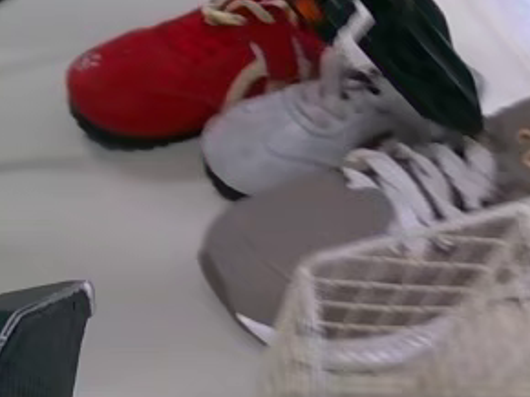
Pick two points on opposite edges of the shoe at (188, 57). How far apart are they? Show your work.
Real size ≈ 5.4 cm
Edge pixels: (173, 21), (213, 113)
Apparent size = sqrt((213 - 173)^2 + (113 - 21)^2) = 100 px
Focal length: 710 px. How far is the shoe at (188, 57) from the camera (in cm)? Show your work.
Distance from the camera = focal length * real size / apparent size = 710 * 5.4 / 100 = 38.3 cm
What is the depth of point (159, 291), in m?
0.32
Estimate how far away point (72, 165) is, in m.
0.36
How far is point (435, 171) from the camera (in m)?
0.32
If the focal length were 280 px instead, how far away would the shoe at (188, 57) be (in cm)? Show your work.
Distance from the camera = focal length * real size / apparent size = 280 * 5.4 / 100 = 15.1 cm
